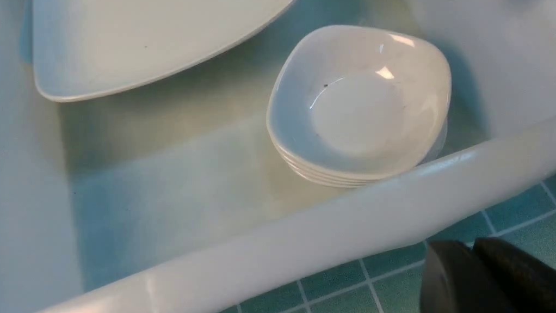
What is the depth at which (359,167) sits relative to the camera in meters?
0.360

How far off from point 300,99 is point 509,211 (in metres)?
0.175

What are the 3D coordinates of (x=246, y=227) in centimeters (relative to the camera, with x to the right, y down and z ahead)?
(-2.5, 5.6, 38.5)

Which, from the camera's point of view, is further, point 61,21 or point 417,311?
point 61,21

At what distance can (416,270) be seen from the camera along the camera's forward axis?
35.2cm

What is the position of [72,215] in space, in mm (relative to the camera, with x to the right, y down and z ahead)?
(-177, 51, 422)

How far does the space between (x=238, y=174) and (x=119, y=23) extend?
18.3cm

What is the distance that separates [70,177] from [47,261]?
0.094 m

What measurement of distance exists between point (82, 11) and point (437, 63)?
1.067 feet

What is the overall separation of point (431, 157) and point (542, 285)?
260 mm

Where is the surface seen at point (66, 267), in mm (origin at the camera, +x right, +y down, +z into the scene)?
(-166, 87, 385)

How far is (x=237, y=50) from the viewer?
460 mm

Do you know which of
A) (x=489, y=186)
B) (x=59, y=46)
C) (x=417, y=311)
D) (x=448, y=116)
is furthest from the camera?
(x=59, y=46)

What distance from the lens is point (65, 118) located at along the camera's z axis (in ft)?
1.523

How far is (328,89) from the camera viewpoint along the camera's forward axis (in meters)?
0.398

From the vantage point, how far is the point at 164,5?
451 mm

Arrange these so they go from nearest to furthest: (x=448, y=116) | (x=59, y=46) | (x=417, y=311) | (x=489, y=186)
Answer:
1. (x=489, y=186)
2. (x=417, y=311)
3. (x=448, y=116)
4. (x=59, y=46)

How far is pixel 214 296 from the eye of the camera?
228 millimetres

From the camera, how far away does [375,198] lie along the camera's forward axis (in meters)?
0.230

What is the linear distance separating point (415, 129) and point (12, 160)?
0.307 meters

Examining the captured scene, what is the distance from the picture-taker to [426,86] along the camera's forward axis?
36.8 cm

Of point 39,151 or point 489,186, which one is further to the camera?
point 39,151

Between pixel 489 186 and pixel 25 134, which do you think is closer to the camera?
pixel 489 186
